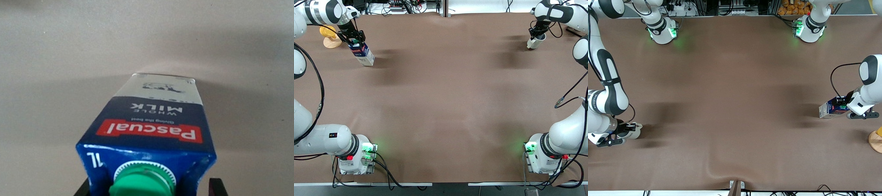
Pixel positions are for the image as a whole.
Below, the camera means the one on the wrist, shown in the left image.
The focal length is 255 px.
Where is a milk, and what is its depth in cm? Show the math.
Location: (152, 151)
Opposite edges: (83, 164), (213, 164)
Apparent span = 213 − 83 = 130 px
Actual span ≈ 6.4 cm
Distance = focal length × actual span / apparent span = 255 × 6.4 / 130 = 12.6 cm
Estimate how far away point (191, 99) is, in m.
0.211
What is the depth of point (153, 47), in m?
0.298
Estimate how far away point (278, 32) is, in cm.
29.0
